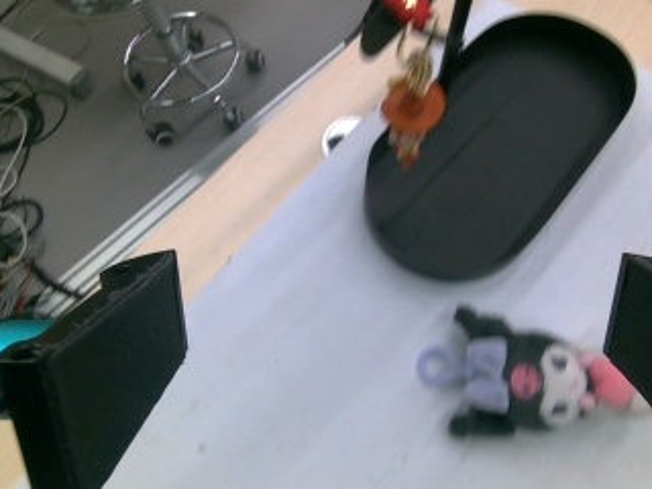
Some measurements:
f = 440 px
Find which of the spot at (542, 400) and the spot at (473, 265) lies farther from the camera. the spot at (473, 265)
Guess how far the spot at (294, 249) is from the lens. 38.5 centimetres
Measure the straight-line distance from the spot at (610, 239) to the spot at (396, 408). 22.6 centimetres
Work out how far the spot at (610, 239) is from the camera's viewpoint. 35.5 centimetres
